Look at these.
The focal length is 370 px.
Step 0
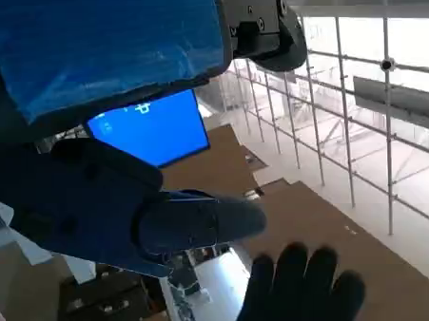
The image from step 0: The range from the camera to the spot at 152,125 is four feet.
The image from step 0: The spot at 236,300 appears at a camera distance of eight feet.
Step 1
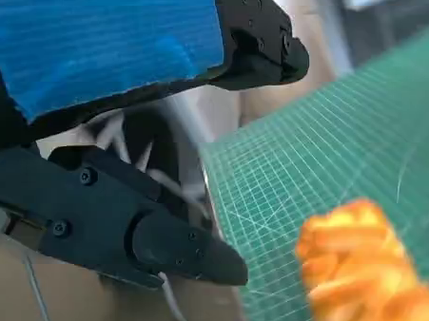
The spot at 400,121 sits one foot from the camera.
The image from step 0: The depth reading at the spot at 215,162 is nine feet.
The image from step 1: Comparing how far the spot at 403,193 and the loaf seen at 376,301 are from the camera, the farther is the spot at 403,193.
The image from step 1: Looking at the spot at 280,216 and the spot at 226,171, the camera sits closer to the spot at 280,216.
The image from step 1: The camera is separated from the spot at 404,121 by one foot.
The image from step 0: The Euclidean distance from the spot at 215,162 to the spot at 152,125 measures six feet.
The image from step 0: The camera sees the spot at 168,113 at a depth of four feet.
